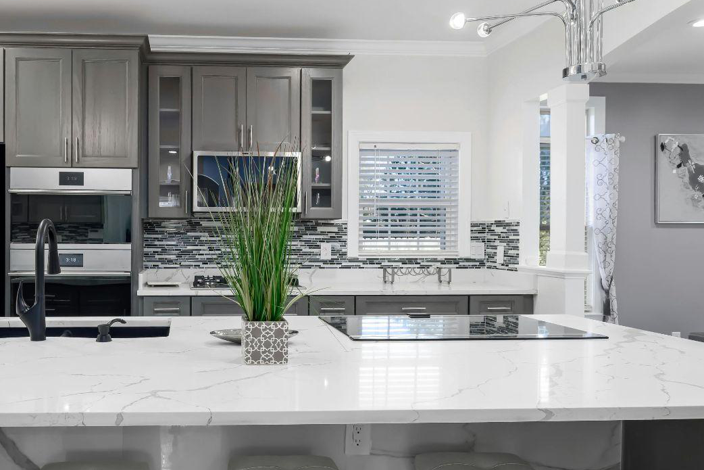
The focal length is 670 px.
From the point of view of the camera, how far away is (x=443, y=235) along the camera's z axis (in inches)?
203

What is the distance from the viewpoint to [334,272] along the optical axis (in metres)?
4.87

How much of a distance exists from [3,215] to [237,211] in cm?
273

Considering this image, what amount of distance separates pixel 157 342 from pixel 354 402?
866 millimetres

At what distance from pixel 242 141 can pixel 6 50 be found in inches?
61.3

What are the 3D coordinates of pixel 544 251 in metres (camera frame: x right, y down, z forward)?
(1.56, 0.15, 6.11)

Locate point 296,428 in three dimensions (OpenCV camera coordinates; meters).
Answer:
(-0.16, 0.54, 1.85)

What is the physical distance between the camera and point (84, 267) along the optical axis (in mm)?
3785

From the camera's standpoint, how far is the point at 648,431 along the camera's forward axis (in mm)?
2060

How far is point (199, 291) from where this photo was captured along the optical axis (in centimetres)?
406

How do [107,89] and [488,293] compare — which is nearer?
[107,89]

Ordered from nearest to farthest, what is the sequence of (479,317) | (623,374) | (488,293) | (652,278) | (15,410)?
(15,410) → (623,374) → (479,317) → (488,293) → (652,278)

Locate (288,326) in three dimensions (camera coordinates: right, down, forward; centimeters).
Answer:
(-19, 27, 195)

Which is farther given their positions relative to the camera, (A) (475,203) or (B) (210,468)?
(A) (475,203)

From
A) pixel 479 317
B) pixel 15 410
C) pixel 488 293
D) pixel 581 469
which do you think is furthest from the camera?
pixel 488 293

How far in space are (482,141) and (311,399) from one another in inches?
163

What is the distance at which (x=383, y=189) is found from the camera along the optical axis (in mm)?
5031

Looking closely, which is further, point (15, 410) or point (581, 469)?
point (581, 469)

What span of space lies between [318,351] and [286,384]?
17.9 inches

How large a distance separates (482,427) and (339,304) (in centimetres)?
248

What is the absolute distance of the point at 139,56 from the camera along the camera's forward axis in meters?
4.02

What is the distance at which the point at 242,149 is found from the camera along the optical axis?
4.24m

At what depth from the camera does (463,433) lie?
6.55ft
